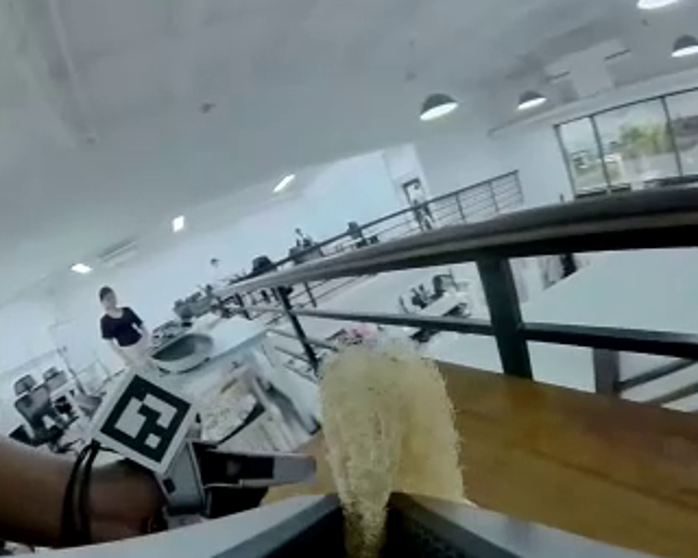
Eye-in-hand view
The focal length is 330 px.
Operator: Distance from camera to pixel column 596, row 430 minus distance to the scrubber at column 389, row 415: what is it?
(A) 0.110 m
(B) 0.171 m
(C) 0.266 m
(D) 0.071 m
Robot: (C) 0.266 m
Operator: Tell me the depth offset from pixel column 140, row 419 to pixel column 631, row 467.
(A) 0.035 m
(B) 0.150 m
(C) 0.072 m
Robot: (C) 0.072 m
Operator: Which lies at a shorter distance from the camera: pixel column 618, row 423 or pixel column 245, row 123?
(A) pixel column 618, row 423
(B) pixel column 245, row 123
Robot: (A) pixel column 618, row 423
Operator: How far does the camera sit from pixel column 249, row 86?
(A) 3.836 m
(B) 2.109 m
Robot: (A) 3.836 m
